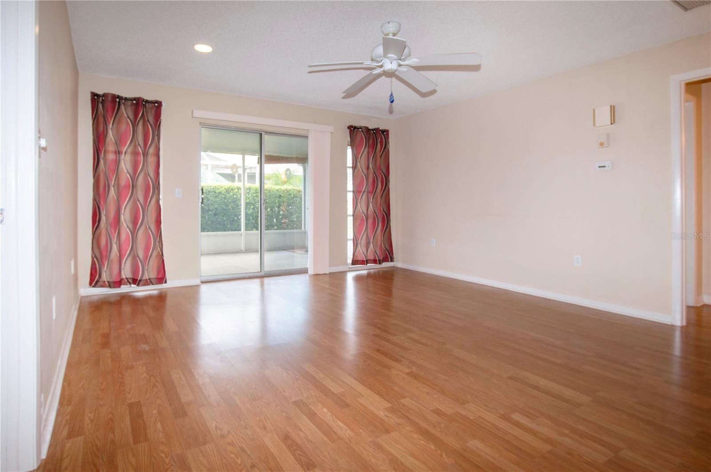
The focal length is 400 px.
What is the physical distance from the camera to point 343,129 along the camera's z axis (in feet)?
21.2

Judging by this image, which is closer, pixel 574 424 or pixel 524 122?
pixel 574 424

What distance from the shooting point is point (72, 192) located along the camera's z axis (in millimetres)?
3848

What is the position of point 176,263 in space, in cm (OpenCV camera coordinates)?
(-228, 35, 515)

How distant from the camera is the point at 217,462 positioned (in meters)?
1.62

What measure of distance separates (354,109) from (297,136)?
39.3 inches

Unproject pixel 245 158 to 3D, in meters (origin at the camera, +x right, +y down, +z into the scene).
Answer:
(-1.57, -1.11, 5.78)

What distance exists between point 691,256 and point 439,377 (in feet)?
11.7

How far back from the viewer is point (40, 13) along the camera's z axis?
1.88 meters

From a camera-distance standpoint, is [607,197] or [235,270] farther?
[235,270]

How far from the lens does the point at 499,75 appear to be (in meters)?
4.55

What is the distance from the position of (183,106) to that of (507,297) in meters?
4.61

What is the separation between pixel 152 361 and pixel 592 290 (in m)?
4.18

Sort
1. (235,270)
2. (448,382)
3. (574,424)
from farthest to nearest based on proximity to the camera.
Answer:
(235,270), (448,382), (574,424)

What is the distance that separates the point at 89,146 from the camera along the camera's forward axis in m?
4.58

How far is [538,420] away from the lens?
1.97 meters

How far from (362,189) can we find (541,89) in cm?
295

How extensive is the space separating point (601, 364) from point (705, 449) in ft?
3.16

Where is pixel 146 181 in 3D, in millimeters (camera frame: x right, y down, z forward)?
(-2501, -649, 4832)

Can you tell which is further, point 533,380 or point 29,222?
point 533,380

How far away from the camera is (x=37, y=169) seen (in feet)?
5.32

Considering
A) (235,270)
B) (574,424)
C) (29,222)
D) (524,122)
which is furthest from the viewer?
(235,270)

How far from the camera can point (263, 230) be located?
5918 millimetres
